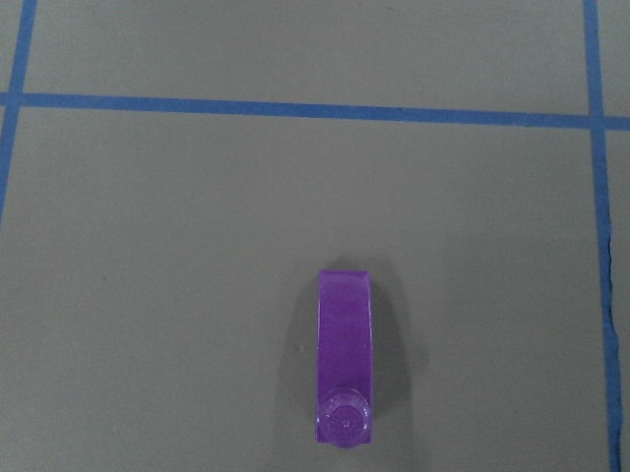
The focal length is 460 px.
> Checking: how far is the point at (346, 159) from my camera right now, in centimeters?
It's roughly 31.2 cm from the lens.
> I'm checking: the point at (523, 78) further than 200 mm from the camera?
yes
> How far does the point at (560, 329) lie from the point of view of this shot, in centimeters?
I'd say 29.4 cm.
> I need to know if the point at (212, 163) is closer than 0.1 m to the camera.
no
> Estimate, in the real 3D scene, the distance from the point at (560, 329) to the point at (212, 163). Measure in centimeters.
Just about 25.4 cm.
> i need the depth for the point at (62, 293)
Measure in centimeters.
About 29.9 cm.
